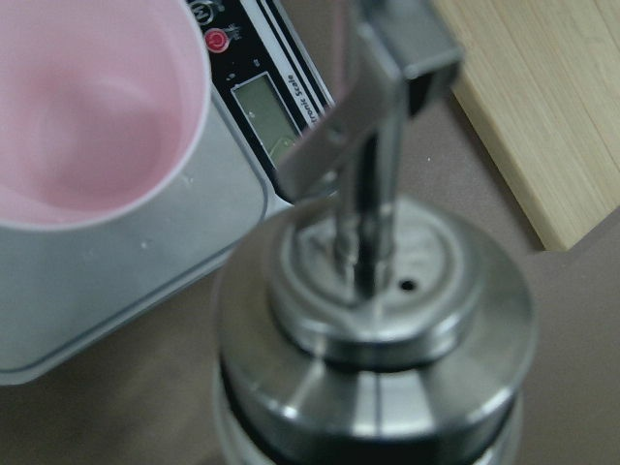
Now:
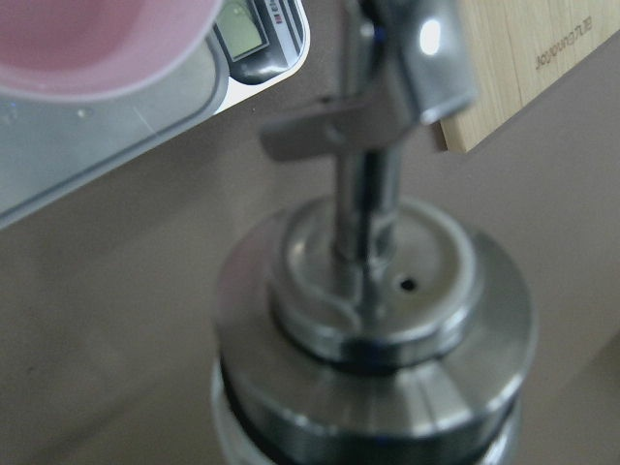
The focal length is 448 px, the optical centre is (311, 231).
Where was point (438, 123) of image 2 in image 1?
[527, 222]
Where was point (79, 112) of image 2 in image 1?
[143, 244]
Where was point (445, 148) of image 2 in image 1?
[542, 248]
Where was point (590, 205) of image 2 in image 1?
out of view
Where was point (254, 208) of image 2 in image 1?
hidden
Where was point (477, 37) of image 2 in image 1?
[551, 129]
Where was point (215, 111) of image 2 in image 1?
hidden
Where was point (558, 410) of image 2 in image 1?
out of view
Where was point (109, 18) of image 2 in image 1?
[162, 163]
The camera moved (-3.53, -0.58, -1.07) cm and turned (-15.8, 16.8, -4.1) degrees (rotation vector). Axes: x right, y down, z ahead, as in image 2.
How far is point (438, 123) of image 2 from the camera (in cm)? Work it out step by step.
Match in image 1: (527, 222)
Lens distortion: small
Without the rotation = (527, 222) rotated by (15.8, -16.8, 4.1) degrees = (390, 111)
Parallax in x = 390 - 438 = -48 px
Pixels from centre = 390 - 311 = 79 px
Depth = (focal length · move right - pixels from centre · move ahead) / parallax = (448 · (-3.53) - 79 · (-1.07)) / (-48) = (-1581.44 - (-84.53)) / (-48) = -1496.91 / (-48) = 31.2 cm
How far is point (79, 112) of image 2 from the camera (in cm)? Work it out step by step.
Match in image 1: (143, 244)
Lens distortion: small
Without the rotation = (143, 244) rotated by (15.8, -16.8, 4.1) degrees = (-38, 87)
Parallax in x = -38 - 79 = -117 px
Pixels from centre = -38 - 311 = -349 px
Depth = (focal length · move right - pixels from centre · move ahead) / parallax = (448 · (-3.53) - (-349) · (-1.07)) / (-117) = (-1581.44 - 373.43) / (-117) = -1954.87 / (-117) = 16.7 cm
